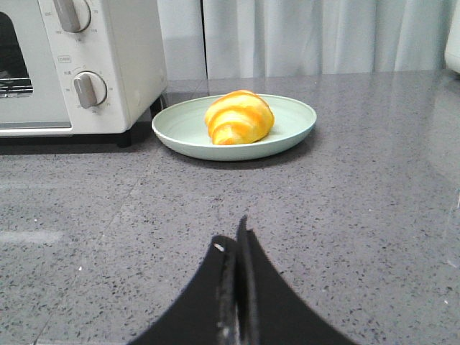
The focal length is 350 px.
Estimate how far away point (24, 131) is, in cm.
39.4
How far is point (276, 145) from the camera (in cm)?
35.6
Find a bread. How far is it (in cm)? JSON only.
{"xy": [240, 118], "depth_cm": 39.3}
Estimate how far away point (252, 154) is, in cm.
35.4
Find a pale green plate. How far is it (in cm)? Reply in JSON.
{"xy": [180, 126], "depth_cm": 45.9}
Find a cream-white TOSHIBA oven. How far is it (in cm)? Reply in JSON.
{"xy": [83, 70], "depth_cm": 36.7}
